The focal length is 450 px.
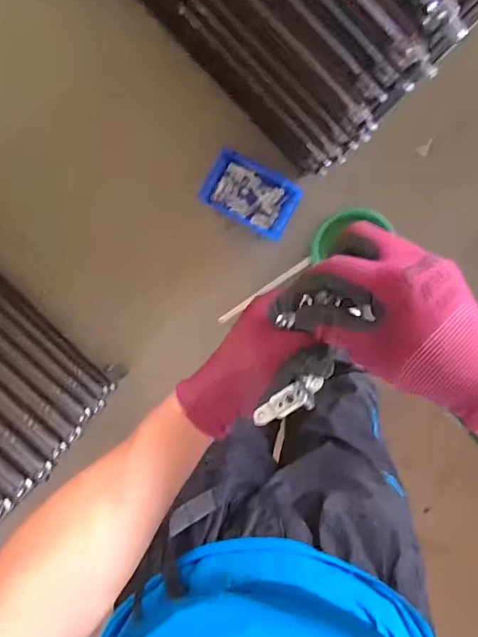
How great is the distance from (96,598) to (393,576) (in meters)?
0.36

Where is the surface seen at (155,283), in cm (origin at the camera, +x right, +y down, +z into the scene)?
(-26.8, -11.3, 143.8)

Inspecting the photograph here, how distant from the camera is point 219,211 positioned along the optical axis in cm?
133.1

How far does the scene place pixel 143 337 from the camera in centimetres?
143.2

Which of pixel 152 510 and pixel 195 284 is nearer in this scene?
pixel 152 510

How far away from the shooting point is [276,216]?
4.231ft

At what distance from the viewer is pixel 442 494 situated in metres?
1.41

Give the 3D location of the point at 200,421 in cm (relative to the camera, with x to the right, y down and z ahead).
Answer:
(-3.1, 8.4, 37.1)

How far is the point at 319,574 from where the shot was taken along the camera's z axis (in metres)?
0.46

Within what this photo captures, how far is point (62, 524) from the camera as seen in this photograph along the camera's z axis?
0.34m

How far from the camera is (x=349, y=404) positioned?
80.2 centimetres

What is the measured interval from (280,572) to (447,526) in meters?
1.18

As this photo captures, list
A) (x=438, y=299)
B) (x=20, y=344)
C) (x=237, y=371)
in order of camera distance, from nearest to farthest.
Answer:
1. (x=438, y=299)
2. (x=237, y=371)
3. (x=20, y=344)

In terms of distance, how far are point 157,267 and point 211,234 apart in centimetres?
21.3

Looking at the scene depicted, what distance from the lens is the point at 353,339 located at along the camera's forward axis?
0.32 m

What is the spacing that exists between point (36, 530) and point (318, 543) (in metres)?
0.33

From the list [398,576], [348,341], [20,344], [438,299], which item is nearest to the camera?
[438,299]

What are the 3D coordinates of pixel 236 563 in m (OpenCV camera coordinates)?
(-0.002, 0.246, 0.463)

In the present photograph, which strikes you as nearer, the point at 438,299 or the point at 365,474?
the point at 438,299

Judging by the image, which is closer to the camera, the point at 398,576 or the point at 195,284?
the point at 398,576

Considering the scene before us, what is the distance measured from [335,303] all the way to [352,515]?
14.34 inches

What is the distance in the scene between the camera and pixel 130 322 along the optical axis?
1.43m

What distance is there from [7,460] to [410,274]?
780 millimetres
